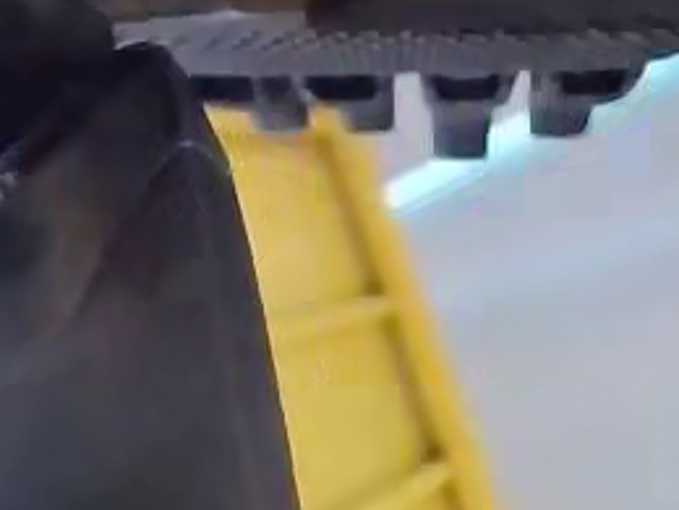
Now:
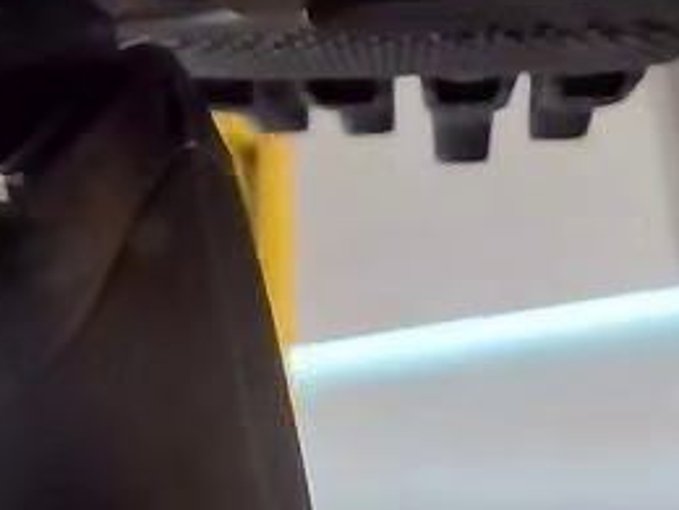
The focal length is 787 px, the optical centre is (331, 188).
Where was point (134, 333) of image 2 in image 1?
on the gripper
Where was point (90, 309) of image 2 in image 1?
on the gripper
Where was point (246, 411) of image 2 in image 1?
on the gripper
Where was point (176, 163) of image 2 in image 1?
on the gripper
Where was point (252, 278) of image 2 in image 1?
on the gripper
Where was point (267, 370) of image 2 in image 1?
on the gripper
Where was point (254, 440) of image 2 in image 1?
on the gripper
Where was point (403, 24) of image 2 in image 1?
on the gripper
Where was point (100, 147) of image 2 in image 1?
on the gripper
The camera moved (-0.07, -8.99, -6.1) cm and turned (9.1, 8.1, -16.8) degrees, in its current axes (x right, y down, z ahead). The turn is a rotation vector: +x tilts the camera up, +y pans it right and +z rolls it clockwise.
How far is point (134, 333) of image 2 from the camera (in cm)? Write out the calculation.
In image 1: it moves with the camera, so can't triangulate
Depth ≈ 6.1 cm
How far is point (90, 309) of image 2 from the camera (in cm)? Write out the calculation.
In image 1: it moves with the camera, so can't triangulate
Depth ≈ 5.8 cm
